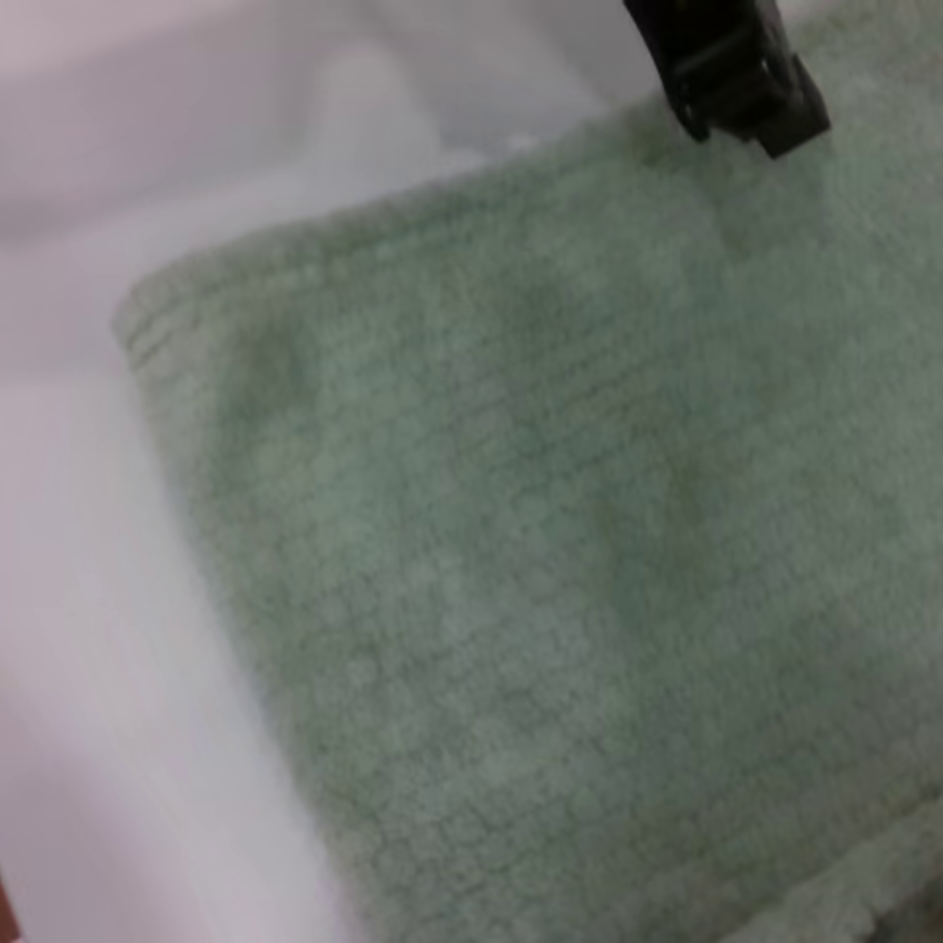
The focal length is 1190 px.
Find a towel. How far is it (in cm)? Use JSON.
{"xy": [676, 509], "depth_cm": 30.9}
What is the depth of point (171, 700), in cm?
28.7
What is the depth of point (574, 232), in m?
0.339
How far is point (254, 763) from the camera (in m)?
0.282
